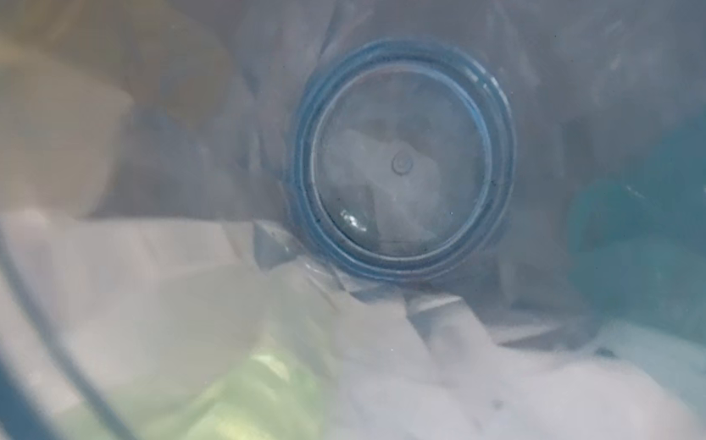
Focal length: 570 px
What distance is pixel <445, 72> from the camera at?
It's roughly 6.6in from the lens.
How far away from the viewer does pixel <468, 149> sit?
Its depth is about 6.6in.
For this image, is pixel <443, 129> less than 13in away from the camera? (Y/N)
Y
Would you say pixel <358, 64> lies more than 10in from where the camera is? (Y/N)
N
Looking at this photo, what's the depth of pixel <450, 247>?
Approximately 6.6in.
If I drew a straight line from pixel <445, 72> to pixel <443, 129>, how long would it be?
approx 0.6in
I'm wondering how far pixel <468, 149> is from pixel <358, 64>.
It's about 1.5in.
